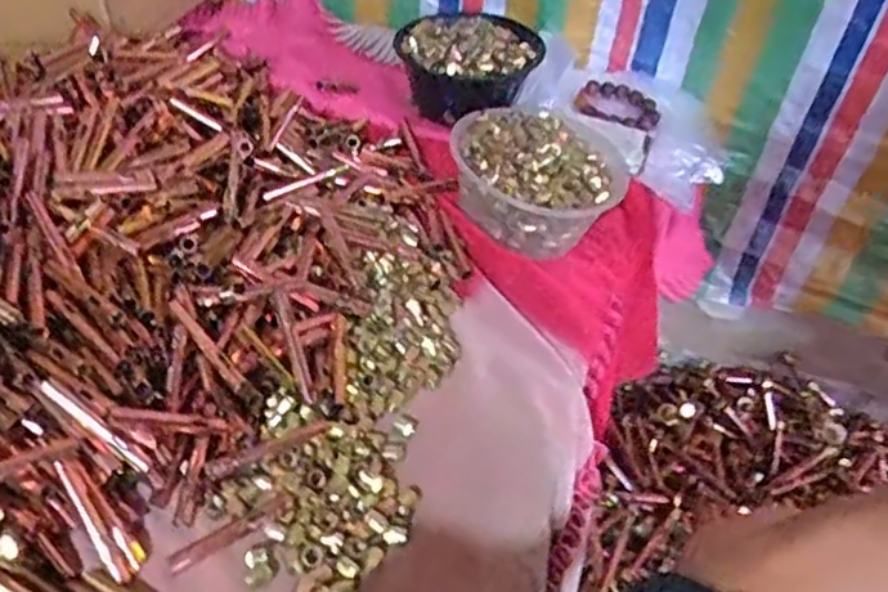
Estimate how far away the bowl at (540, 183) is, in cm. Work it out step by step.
Endpoints: (457, 179), (631, 179)
True span ≈ 16.4 cm
Span in the image = 631 - 457 = 174 px
Focal length ≈ 810 px
Depth = focal length · true span / span in the image = 810 · 16.4 / 174 = 76.3 cm
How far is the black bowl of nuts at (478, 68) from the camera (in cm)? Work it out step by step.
Endpoints: (393, 48), (545, 48)
True span ≈ 17.6 cm
Span in the image = 545 - 393 = 152 px
Depth = focal length · true span / span in the image = 810 · 17.6 / 152 = 93.8 cm
